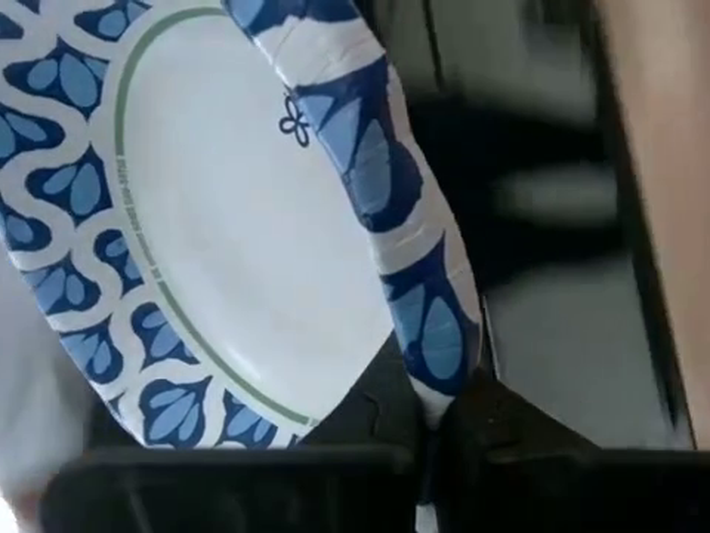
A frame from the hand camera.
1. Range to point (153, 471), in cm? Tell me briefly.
Measured from the camera, point (153, 471) is 3.5 cm away.
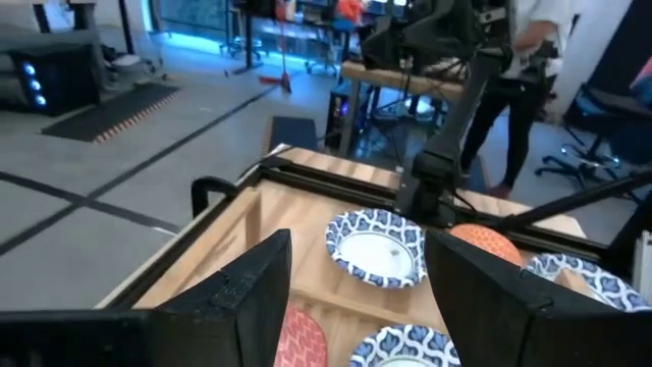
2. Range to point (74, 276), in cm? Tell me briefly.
Measured from the camera, point (74, 276) is 151.3 cm away.
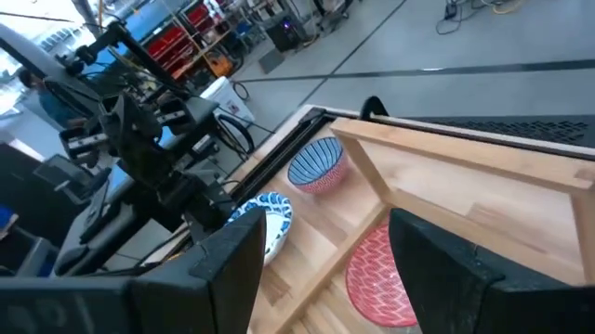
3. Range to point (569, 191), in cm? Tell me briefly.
Measured from the camera, point (569, 191) is 17.0 cm away.
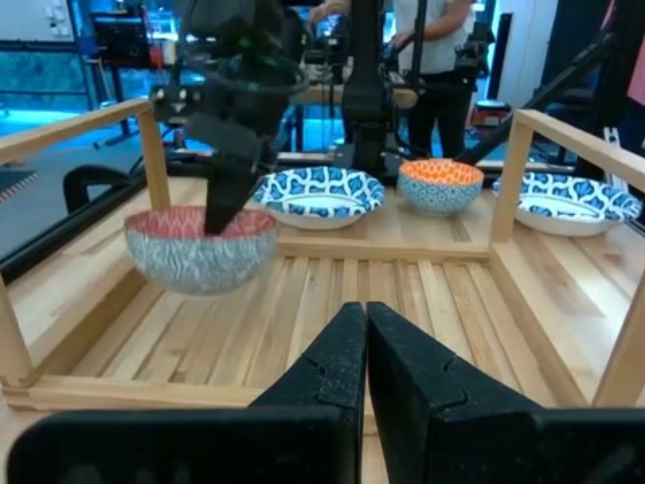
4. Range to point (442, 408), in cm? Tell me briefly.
Measured from the camera, point (442, 408) is 5.8 cm away.
